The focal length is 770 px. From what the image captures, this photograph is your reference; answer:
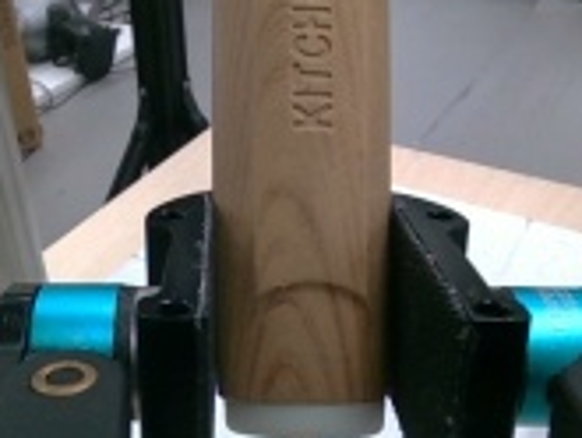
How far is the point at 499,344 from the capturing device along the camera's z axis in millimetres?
73

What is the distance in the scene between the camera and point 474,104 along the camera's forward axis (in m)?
2.408

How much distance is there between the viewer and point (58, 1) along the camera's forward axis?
8.270ft

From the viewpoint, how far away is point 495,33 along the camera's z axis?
293.7 cm

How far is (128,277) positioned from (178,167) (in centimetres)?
19.5

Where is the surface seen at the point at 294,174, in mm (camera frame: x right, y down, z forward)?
(0, -5, 92)

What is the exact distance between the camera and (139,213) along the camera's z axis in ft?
2.188

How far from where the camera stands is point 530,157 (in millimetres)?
2116

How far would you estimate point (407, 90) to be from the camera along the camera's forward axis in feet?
8.189

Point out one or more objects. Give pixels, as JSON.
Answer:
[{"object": "handle", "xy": [298, 100]}]

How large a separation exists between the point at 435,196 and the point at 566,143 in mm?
1618

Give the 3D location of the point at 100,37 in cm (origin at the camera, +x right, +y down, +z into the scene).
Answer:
(-61.2, -58.0, 239.5)

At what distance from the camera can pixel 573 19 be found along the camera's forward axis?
3.065m
